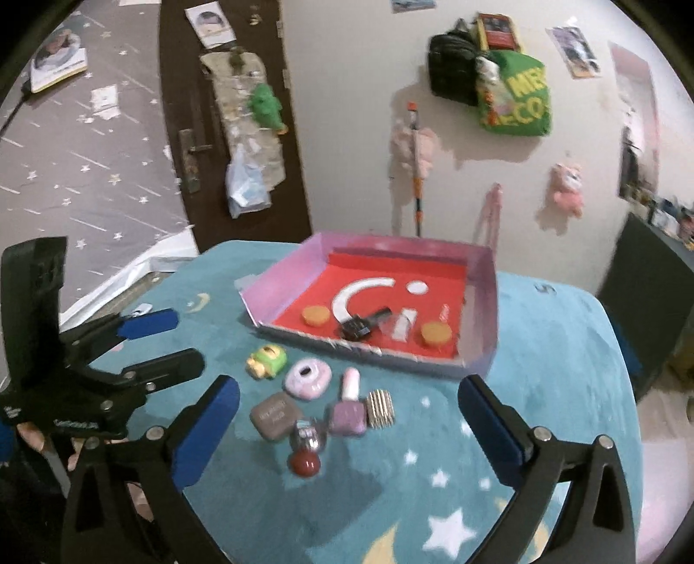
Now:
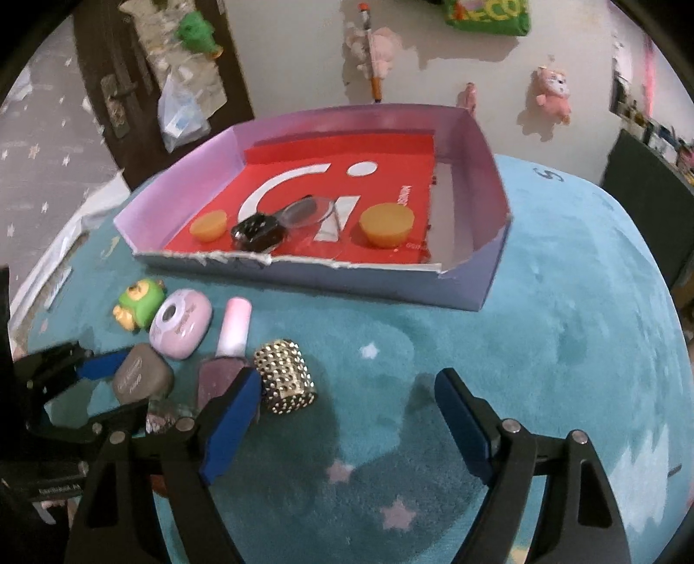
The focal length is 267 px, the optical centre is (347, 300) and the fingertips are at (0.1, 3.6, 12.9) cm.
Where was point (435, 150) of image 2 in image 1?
[465, 276]
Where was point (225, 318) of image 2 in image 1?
[345, 379]
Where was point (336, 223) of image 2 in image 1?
[404, 329]
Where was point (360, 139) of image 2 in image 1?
[414, 261]
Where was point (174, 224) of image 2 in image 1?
[280, 305]
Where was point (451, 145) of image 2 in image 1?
[476, 272]
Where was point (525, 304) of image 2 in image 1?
[508, 380]
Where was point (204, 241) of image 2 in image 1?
[312, 326]
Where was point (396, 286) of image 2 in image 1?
[440, 370]
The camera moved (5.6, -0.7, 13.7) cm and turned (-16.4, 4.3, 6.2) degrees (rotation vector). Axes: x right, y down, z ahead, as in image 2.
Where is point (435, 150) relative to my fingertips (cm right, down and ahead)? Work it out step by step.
In image 1: (465, 276)
Lens distortion: too large to triangulate
Depth ≈ 25.7 cm
Right of the camera ≈ 10.0 cm
Down from the camera ≈ -17.2 cm
From the fingertips = (right, down, depth) − fingertips = (10.0, -17.2, 25.7) − (0.1, 3.6, 12.9) = (9.9, -20.8, 12.8) cm
Between the fingers? no
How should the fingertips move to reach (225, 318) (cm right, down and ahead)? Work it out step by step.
In image 1: (345, 379)
Lens distortion: too large to triangulate
Depth ≈ 14.9 cm
Right of the camera ≈ -7.4 cm
Down from the camera ≈ 1.0 cm
From the fingertips = (right, down, depth) − fingertips = (-7.4, 1.0, 14.9) − (0.1, 3.6, 12.9) = (-7.5, -2.6, 2.0) cm
Between the fingers? no
